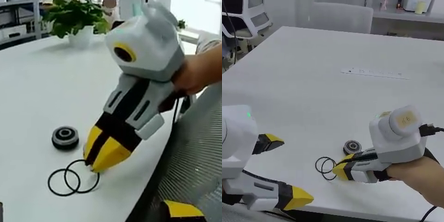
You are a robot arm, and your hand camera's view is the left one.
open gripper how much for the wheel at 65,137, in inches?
1.7 inches

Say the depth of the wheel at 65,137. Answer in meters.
0.265 meters

